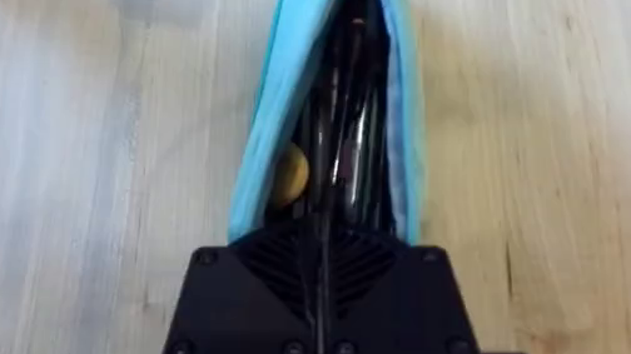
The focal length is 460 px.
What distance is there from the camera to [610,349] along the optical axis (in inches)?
10.07

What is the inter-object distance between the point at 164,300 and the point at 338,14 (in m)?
0.18

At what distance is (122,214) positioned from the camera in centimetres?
27.6

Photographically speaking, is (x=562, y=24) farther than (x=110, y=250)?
Yes

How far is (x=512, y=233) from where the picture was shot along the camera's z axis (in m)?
0.27

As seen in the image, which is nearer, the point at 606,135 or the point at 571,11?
the point at 606,135

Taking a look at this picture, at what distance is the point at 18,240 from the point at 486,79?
1.012ft

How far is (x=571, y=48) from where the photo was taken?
0.31 m

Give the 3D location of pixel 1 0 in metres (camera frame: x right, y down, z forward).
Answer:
(-0.215, -0.121, 0.317)

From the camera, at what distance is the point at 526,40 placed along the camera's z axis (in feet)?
1.02

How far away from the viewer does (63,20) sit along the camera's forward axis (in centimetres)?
31.3

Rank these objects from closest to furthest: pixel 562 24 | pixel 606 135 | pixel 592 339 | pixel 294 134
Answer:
pixel 294 134, pixel 592 339, pixel 606 135, pixel 562 24

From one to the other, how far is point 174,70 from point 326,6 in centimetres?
13.1

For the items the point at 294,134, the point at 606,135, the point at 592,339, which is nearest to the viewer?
the point at 294,134

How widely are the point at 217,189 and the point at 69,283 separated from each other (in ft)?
0.33

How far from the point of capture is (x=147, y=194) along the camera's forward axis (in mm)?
280

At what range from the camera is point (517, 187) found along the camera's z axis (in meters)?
0.28

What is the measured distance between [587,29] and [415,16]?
0.12 meters

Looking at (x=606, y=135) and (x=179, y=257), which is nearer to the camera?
(x=179, y=257)

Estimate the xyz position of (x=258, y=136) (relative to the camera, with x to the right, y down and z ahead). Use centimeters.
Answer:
(-2.5, -1.8, 20.3)

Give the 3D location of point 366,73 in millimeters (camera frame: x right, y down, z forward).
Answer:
(25, -51, 225)

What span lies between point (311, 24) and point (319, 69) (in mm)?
21

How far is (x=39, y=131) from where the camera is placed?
0.953 feet
